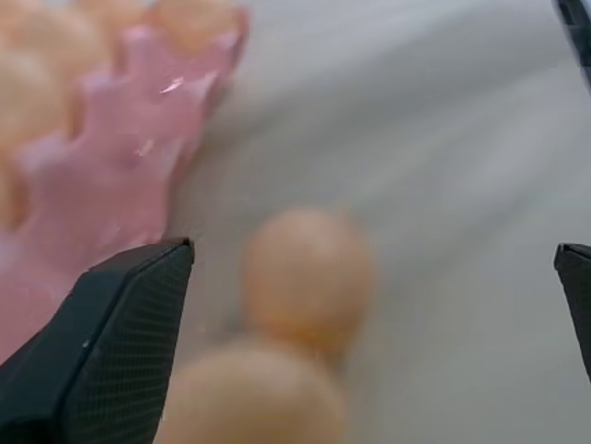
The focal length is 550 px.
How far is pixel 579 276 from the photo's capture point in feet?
0.301

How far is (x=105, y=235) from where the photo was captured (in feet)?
0.637

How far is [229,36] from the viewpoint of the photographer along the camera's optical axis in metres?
0.273

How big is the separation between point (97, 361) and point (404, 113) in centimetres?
22.3

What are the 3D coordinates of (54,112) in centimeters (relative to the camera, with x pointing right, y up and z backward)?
(-9.6, 4.4, -22.3)

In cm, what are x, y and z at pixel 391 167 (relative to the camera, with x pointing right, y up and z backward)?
(4.2, 2.4, -23.3)

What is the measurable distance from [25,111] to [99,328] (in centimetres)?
18.8

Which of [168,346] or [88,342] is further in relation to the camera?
[168,346]

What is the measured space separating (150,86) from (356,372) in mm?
153

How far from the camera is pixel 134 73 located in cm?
24.3

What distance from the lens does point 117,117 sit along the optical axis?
0.218 m

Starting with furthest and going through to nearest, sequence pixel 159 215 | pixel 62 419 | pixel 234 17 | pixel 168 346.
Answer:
pixel 234 17 > pixel 159 215 > pixel 168 346 > pixel 62 419

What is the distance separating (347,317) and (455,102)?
5.73 inches

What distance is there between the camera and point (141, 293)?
7.7 centimetres

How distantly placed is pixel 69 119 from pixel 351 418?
159mm

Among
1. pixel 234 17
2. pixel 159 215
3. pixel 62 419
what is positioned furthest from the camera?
pixel 234 17

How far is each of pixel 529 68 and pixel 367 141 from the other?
0.108 metres

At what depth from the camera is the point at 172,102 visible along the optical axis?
230mm

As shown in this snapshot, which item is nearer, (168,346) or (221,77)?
(168,346)

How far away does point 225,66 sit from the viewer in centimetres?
25.8

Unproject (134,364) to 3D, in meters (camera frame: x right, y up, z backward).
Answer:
(-0.022, -0.019, -0.074)

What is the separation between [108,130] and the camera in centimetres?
21.5

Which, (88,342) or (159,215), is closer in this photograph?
(88,342)
